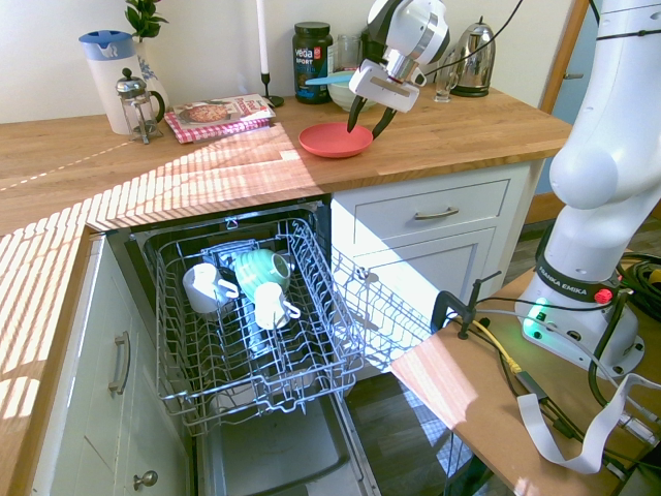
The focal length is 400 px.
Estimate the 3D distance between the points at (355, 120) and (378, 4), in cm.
27.3
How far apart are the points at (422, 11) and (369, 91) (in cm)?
20.8
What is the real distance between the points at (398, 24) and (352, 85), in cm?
18.1
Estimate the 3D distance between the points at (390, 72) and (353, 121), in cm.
14.4
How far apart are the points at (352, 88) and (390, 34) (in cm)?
16.1
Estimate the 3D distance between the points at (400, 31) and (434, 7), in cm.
11.2
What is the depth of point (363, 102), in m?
0.999
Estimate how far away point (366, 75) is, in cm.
94.3
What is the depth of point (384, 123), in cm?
107.3
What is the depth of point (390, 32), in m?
0.826
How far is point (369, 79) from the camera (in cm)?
95.3
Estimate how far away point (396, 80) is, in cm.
97.6
